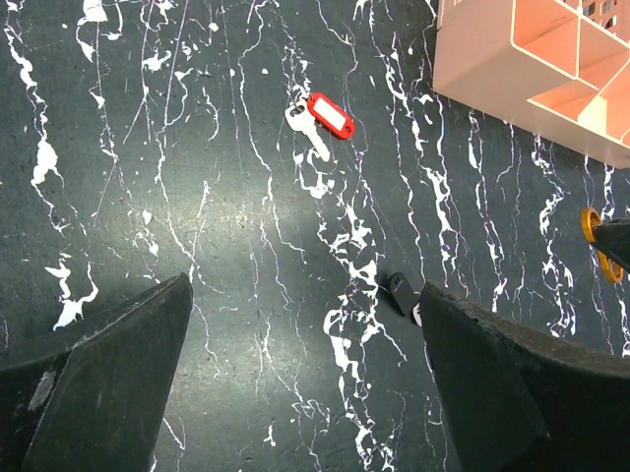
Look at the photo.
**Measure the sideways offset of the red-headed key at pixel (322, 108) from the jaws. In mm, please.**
Right by 12 millimetres

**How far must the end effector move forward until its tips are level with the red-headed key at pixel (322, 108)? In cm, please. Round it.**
21 centimetres

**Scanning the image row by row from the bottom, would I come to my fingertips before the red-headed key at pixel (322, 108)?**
Yes

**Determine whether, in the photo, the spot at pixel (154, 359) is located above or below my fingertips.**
Below

